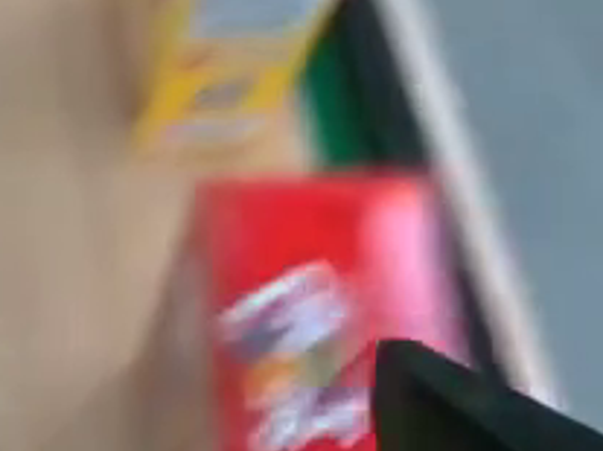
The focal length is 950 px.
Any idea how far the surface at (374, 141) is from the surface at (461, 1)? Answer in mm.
I'd say 1215 millimetres.
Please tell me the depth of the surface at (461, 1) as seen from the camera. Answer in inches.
Somewhere near 59.9 inches.
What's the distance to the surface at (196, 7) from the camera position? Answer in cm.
23.6 centimetres.
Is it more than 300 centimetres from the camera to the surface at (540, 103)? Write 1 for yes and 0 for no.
0
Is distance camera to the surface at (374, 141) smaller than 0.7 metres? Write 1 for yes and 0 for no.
1
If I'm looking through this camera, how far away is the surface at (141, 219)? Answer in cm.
29.2 centimetres, roughly.
